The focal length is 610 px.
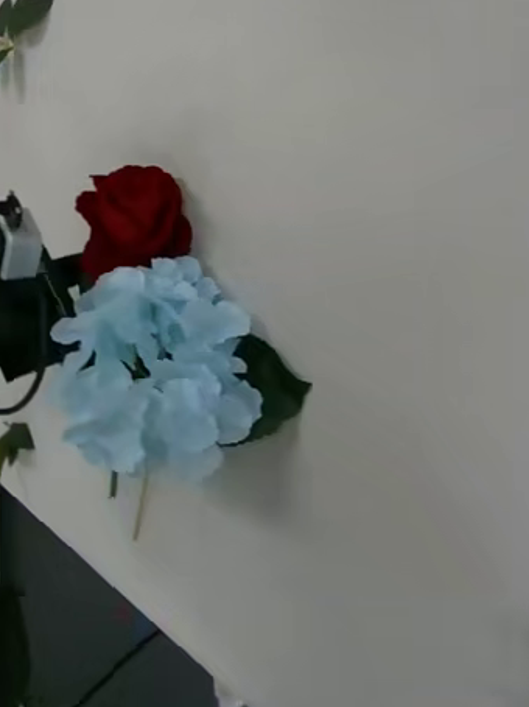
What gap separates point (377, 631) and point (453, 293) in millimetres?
221

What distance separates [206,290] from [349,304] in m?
0.123

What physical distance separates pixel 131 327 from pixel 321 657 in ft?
0.864

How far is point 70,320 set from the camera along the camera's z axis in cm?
43.2

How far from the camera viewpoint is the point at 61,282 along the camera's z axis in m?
0.470

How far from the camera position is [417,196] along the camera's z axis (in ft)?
1.101

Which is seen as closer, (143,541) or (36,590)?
(143,541)

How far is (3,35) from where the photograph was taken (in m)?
0.685

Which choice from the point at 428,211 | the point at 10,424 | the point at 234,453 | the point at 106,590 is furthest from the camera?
the point at 106,590

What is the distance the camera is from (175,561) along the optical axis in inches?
21.90

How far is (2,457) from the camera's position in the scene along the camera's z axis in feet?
2.548

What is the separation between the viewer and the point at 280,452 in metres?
0.441

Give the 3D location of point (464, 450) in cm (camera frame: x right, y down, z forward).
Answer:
(10.9, 5.3, 33.7)

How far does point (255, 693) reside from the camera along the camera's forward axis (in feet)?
1.628

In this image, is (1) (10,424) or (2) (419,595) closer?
(2) (419,595)

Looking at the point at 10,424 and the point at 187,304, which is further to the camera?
the point at 10,424

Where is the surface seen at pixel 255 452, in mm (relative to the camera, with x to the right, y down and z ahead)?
(-6, 72, 461)

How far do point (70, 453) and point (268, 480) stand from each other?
12.29 inches

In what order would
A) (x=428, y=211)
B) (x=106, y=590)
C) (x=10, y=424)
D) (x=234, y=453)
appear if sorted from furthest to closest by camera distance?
(x=106, y=590) → (x=10, y=424) → (x=234, y=453) → (x=428, y=211)

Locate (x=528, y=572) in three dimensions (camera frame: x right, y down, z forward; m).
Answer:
(0.136, 0.112, 0.320)

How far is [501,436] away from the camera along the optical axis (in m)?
0.320

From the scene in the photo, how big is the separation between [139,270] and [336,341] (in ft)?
0.505
